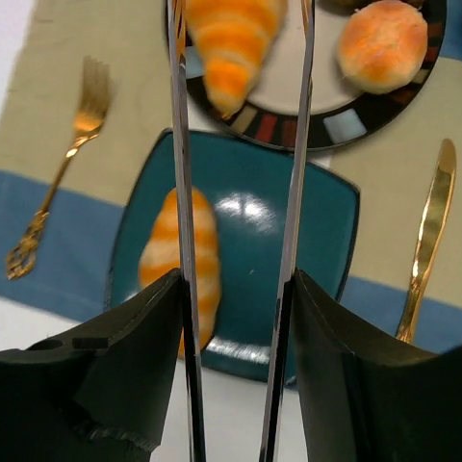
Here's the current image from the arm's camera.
the round plate at (346, 115) left or right of hand ... Right
nearer jaws the round bun vs the teal plate at (243, 177) ... The teal plate
forward TCP travel left to the round plate at (346, 115) ... 0.186 m
